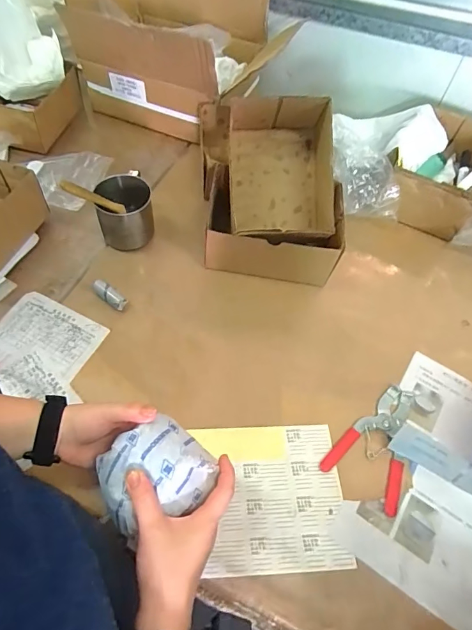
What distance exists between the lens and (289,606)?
0.443 meters

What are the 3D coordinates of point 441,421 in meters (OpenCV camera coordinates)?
(0.275, 0.143, 0.577)

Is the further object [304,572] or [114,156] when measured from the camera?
[114,156]

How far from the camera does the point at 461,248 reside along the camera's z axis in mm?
740

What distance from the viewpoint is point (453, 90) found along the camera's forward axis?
81.1 centimetres

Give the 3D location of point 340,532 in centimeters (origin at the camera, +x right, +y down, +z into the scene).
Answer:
(11.9, 25.0, 48.8)

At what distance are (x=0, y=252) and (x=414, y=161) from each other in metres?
0.738

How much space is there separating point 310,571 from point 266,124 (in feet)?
1.998

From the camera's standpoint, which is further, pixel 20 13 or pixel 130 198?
pixel 20 13

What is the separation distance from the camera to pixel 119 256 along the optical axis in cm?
66.2

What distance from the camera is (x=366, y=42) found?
795 mm

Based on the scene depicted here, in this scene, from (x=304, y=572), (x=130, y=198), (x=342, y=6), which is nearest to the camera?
(x=304, y=572)

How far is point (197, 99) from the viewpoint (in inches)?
29.72

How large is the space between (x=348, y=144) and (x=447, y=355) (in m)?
0.376

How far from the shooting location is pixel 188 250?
0.695 meters

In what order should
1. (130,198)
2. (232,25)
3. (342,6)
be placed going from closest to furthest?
1. (130,198)
2. (342,6)
3. (232,25)

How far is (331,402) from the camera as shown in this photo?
57.2 centimetres

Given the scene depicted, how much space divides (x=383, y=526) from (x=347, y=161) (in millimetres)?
553

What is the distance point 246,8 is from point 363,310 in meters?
0.651

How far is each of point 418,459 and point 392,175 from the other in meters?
0.447

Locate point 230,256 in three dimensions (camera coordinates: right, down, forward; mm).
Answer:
(-11, -96, 674)

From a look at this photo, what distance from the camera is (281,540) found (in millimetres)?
478

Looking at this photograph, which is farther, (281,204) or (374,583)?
(281,204)
